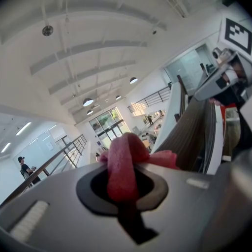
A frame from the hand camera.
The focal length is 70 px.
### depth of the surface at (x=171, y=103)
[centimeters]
Approximately 273.1 centimeters.

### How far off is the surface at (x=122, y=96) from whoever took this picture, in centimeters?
Close to 804.7 centimeters.

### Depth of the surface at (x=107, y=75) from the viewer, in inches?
About 166.9 inches.

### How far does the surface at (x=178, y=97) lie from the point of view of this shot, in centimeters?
Estimated at 297.2 centimeters.

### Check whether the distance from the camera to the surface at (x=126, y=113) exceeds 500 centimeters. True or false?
true

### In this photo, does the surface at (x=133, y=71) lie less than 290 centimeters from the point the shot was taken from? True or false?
false

